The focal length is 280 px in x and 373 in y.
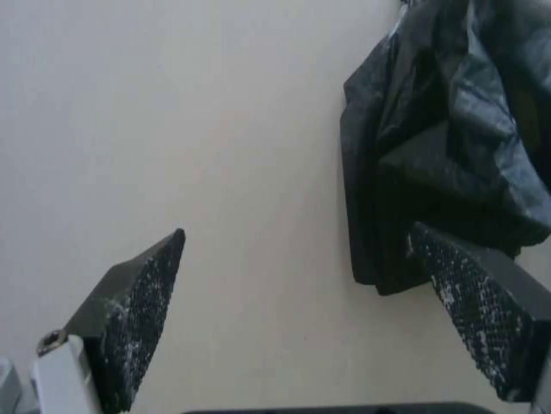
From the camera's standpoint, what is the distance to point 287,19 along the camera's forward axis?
456 millimetres

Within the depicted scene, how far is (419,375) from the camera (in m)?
0.529

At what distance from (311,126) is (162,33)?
277mm

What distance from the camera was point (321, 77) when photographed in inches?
18.44

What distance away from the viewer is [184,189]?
0.495 meters

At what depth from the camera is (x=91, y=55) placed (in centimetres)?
47.4

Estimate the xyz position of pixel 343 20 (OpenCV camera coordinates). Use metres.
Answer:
(0.112, -0.232, 0.453)

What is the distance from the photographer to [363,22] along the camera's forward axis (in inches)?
17.84

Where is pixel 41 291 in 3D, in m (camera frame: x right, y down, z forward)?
(-0.431, 0.112, 0.510)

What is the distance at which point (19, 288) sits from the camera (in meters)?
0.504

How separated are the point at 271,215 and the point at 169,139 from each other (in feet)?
0.670

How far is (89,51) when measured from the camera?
1.554ft

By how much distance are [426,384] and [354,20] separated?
0.512 meters

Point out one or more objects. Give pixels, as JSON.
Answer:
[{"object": "bag", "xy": [448, 138]}]

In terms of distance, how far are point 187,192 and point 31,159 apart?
282 millimetres
